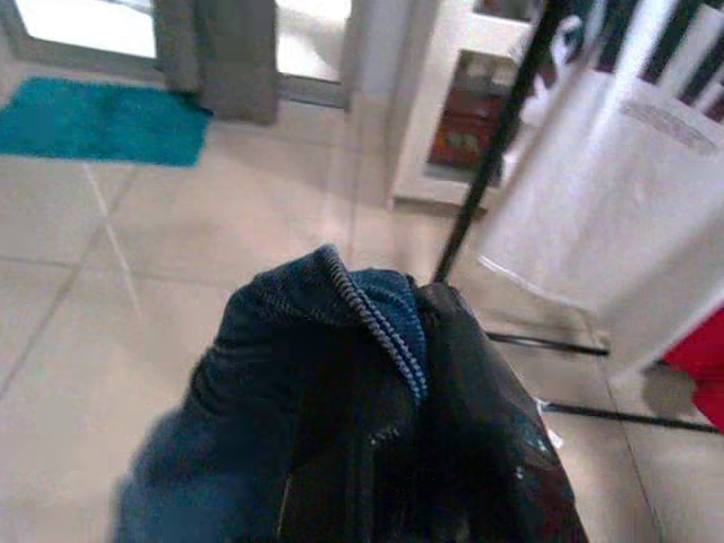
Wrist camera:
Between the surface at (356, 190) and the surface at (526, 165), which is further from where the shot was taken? Between the surface at (356, 190) and the surface at (526, 165), the one that lies farther from the camera is the surface at (356, 190).
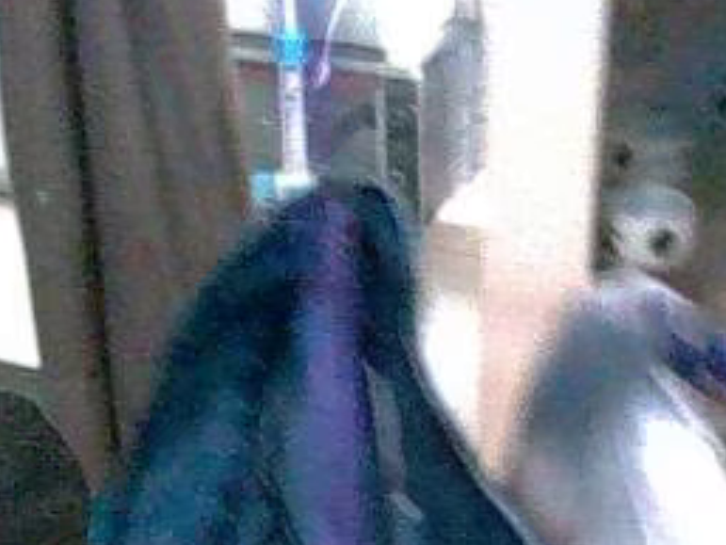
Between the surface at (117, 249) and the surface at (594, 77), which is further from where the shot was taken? Between the surface at (117, 249) and the surface at (594, 77), the one that lies farther from the camera is the surface at (117, 249).
